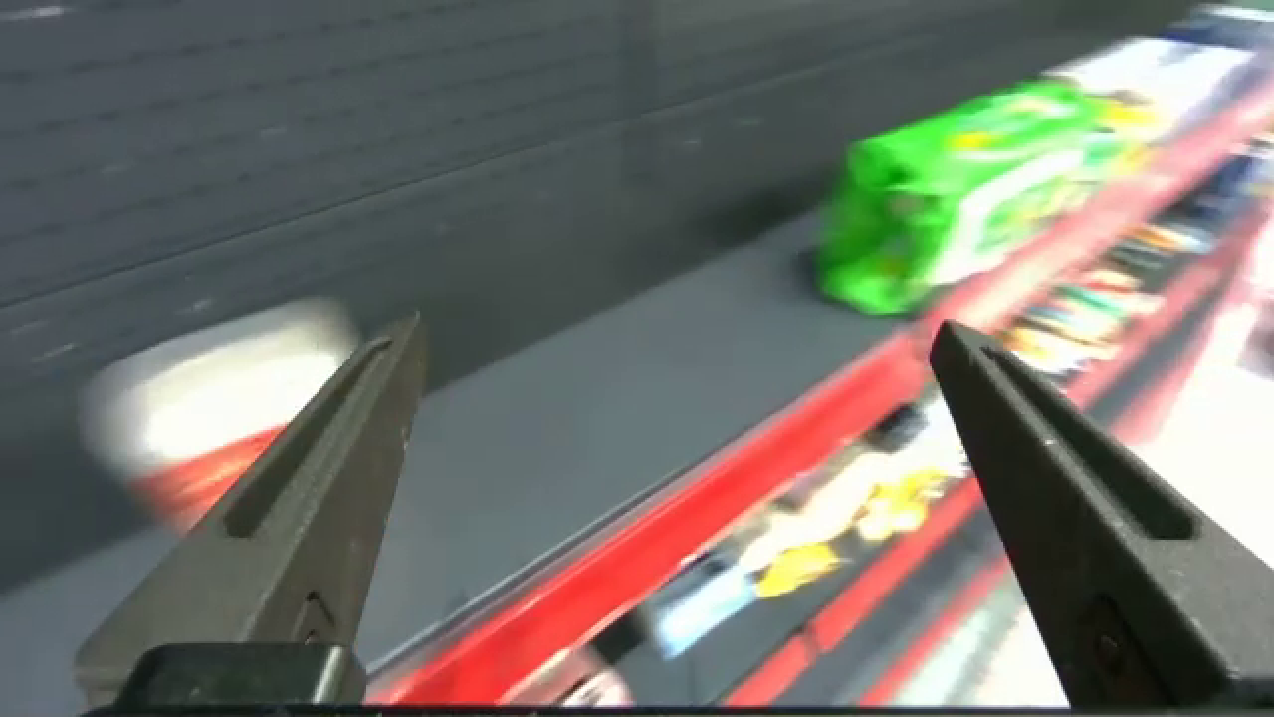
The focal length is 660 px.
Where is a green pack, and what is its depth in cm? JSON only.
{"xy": [952, 188], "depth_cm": 38.1}
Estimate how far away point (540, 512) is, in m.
0.32
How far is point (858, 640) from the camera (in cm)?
107.1
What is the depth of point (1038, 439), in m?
0.10
